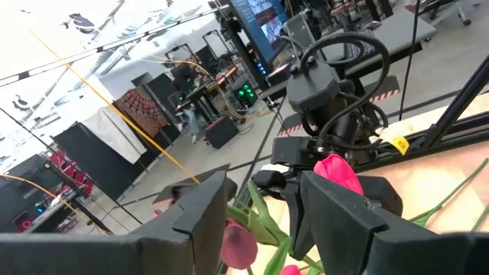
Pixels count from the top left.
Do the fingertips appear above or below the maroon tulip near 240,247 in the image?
above
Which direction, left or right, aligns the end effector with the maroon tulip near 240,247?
left
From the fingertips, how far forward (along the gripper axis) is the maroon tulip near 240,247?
roughly 70 mm
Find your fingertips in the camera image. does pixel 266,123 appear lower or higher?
higher
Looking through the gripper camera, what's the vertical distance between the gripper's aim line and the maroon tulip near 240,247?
down 103 mm
